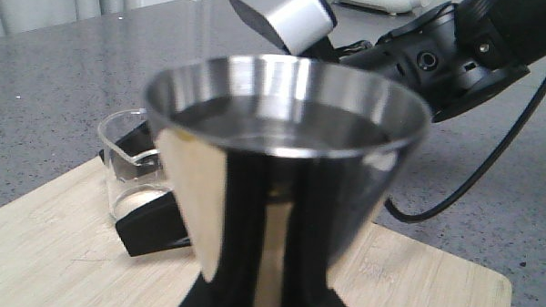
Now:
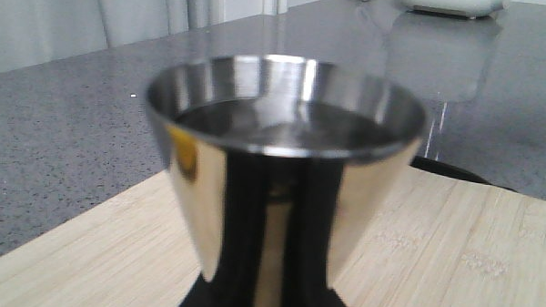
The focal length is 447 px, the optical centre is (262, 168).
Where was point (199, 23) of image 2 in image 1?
[113, 8]
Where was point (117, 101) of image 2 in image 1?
[0, 103]
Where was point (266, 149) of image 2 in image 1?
moved
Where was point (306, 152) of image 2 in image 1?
moved
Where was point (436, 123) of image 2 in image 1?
hidden
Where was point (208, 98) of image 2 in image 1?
moved
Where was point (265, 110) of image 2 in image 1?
moved
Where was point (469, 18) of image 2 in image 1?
[389, 14]
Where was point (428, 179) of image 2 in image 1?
hidden
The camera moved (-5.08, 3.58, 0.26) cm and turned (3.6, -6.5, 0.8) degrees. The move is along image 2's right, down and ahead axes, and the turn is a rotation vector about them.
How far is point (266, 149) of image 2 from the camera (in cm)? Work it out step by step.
Match in image 1: it moved, so can't triangulate
Depth by eye ~ 5.7 cm
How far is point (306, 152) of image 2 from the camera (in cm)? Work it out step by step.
Match in image 1: it moved, so can't triangulate
Depth by eye ~ 5.8 cm
